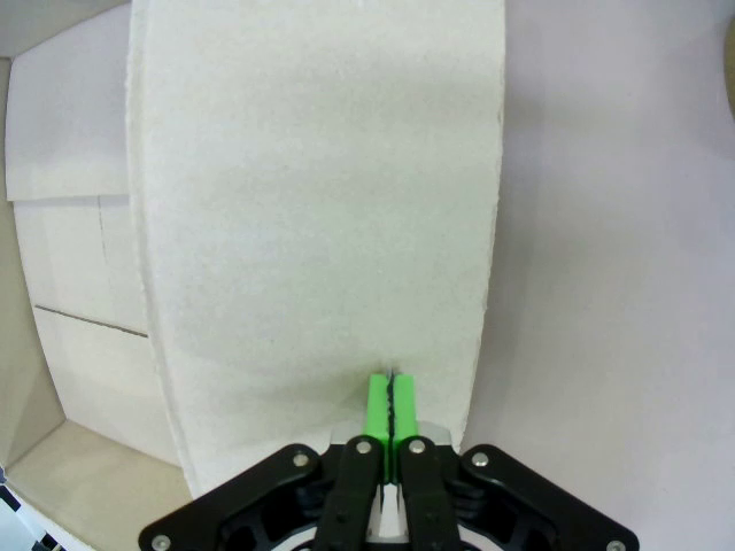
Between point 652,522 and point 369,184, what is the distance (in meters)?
0.331

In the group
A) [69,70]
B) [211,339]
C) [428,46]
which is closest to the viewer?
[428,46]

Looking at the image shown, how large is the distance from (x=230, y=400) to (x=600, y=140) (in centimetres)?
19.1

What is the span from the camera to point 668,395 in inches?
7.65

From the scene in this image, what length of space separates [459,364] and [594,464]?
167mm

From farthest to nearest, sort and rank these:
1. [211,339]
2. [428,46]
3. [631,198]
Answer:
1. [631,198]
2. [211,339]
3. [428,46]

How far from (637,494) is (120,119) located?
425 mm

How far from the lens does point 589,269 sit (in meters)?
0.184

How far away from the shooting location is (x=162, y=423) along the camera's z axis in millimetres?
277

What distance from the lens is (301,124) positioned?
4.07 inches

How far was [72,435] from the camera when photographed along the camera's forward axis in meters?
0.299

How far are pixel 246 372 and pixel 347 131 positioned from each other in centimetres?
7.9

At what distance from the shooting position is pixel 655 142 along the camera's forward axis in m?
0.156

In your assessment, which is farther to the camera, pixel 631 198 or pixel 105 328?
pixel 105 328

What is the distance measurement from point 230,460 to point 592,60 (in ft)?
0.758

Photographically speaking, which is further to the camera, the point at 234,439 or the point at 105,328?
the point at 105,328

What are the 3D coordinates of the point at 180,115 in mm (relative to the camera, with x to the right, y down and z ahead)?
(-52, -47, 99)

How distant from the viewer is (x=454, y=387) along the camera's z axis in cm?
13.8

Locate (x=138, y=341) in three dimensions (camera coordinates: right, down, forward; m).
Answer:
(-0.161, 0.039, 0.254)

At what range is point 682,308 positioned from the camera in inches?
7.00

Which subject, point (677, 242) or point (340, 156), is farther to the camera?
point (677, 242)

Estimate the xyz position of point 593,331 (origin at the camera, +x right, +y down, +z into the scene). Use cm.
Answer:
(11.8, 2.4, 19.3)

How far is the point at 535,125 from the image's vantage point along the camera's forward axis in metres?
0.168
